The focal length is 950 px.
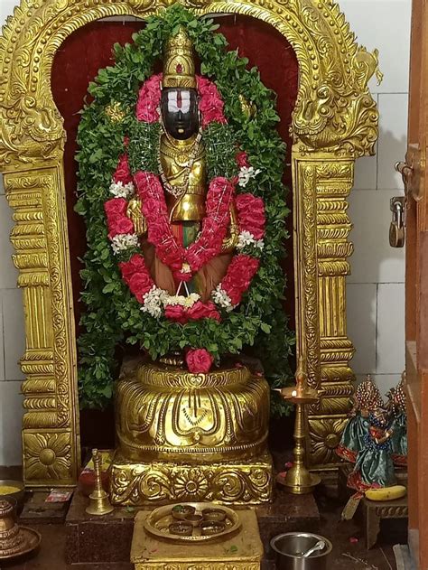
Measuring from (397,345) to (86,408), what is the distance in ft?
5.81

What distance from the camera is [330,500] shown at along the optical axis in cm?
470

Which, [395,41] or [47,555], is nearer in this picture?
[47,555]

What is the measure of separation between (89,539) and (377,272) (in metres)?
2.20

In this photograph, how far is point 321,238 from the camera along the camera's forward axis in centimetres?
472

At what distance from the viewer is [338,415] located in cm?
481

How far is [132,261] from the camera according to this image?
14.9 feet

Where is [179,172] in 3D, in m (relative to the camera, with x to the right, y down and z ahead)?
(-0.17, -0.54, 4.57)

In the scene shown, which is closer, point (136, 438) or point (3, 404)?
point (136, 438)

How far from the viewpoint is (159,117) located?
4.56 m

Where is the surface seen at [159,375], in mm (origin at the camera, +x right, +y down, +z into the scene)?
(-257, 424, 4480)

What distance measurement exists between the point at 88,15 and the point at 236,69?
0.76 metres

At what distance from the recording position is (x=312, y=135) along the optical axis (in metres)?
4.62

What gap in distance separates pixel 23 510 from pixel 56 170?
1.65 m

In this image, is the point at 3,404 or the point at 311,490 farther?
the point at 3,404

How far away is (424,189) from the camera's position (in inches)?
107

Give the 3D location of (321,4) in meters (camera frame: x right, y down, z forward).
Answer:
(0.52, -1.35, 4.60)

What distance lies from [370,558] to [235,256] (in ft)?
5.02

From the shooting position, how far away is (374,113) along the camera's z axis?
4.63 m

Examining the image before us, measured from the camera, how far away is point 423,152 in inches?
108

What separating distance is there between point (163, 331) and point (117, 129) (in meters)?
0.99
